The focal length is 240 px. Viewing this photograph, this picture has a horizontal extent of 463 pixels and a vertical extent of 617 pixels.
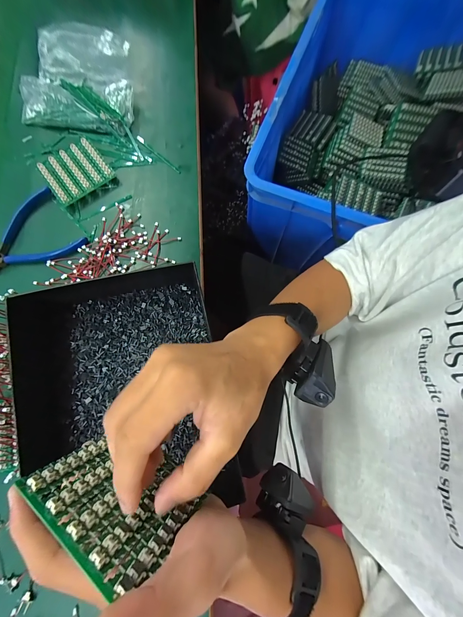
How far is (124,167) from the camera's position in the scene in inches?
14.70

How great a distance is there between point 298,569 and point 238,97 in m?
1.228

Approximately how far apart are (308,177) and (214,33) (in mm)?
535

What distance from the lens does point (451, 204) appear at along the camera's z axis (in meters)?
0.220

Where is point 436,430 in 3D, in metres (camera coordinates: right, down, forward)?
(0.163, 0.097, 0.194)

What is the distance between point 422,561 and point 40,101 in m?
0.703

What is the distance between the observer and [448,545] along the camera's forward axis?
0.168 m

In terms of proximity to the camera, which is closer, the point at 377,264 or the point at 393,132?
the point at 377,264

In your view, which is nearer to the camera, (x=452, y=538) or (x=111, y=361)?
(x=452, y=538)

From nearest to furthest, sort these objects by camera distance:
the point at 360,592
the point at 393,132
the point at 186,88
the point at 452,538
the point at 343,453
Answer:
1. the point at 452,538
2. the point at 360,592
3. the point at 343,453
4. the point at 186,88
5. the point at 393,132

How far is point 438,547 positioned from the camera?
175mm

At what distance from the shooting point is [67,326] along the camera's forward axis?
0.279m

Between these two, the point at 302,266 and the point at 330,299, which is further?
the point at 302,266

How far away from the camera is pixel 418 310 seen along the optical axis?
0.239 metres

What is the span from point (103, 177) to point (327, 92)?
0.685 meters

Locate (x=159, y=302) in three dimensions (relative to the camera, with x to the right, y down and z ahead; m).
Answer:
(-0.088, -0.007, 0.296)

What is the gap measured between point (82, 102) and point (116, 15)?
0.270 m

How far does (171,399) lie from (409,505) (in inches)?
9.04

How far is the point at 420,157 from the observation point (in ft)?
1.497

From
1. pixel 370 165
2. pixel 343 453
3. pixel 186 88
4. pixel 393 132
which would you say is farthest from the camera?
pixel 393 132

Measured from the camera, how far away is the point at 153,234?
0.349m

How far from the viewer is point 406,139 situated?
0.547m

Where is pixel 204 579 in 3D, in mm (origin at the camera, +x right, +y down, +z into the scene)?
(-13, 133, 120)
